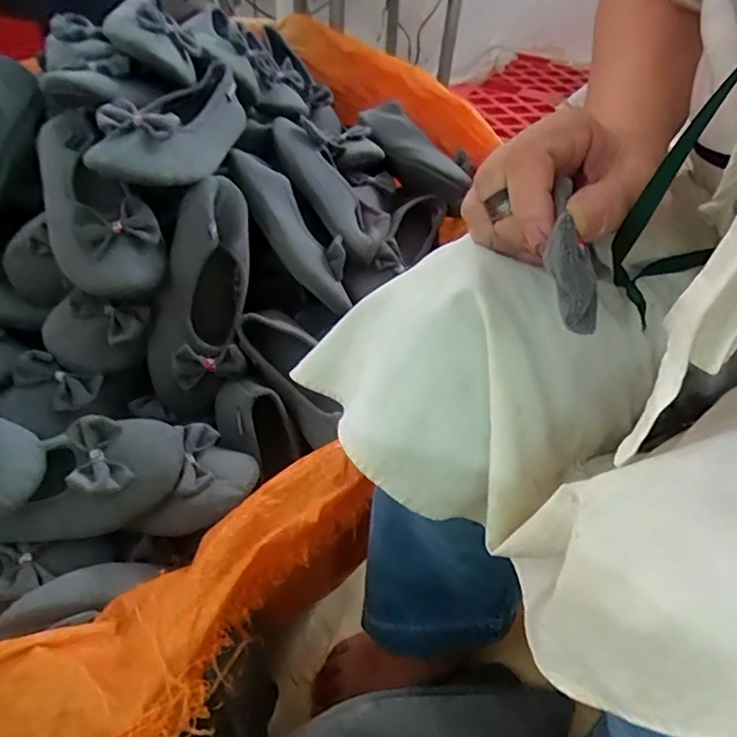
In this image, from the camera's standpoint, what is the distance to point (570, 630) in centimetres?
24.1

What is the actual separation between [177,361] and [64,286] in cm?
15.0

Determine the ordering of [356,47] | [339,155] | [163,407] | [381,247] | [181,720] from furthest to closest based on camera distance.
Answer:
1. [356,47]
2. [339,155]
3. [381,247]
4. [163,407]
5. [181,720]

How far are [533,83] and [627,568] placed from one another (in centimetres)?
184.5

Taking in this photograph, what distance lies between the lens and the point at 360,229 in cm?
65.3

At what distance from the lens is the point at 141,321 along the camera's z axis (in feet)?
1.796

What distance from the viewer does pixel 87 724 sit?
12.85 inches

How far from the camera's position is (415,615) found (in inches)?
17.64

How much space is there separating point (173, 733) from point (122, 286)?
15.07 inches

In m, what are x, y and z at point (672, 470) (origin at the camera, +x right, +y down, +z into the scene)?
(0.120, 0.040, 0.216)

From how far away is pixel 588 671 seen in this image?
24.2 centimetres

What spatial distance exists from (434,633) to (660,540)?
317 millimetres

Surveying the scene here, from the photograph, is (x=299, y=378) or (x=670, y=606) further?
(x=299, y=378)

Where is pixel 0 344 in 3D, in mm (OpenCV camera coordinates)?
(-364, -23, 540)

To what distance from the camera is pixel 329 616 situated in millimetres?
604

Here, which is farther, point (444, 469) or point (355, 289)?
point (355, 289)

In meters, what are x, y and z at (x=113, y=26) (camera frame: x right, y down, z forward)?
(-0.299, -0.401, 0.641)

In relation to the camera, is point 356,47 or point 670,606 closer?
point 670,606

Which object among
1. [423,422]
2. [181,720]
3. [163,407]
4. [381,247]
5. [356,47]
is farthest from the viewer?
[356,47]

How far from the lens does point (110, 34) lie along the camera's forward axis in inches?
25.54

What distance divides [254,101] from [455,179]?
0.296 m

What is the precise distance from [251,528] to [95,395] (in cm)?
25.1

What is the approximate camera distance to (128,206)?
1.731ft
